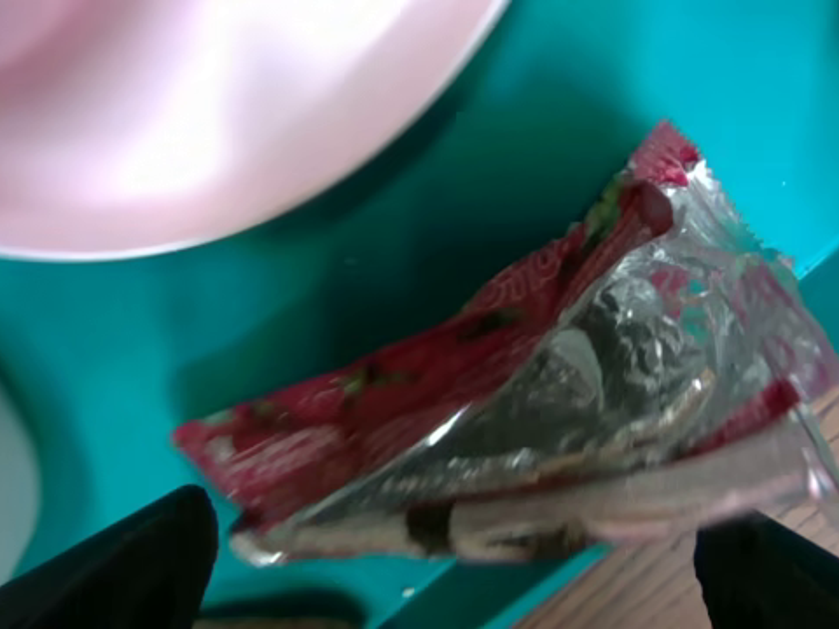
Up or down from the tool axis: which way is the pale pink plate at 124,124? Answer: Up.
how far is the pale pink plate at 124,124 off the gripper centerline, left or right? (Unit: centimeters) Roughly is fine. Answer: 6cm left.
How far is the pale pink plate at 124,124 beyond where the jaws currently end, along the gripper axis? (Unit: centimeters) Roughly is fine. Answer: Around 4cm.
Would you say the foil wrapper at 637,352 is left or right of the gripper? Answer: Right.
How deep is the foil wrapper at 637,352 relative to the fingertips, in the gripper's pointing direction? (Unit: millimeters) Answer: Around 8mm.
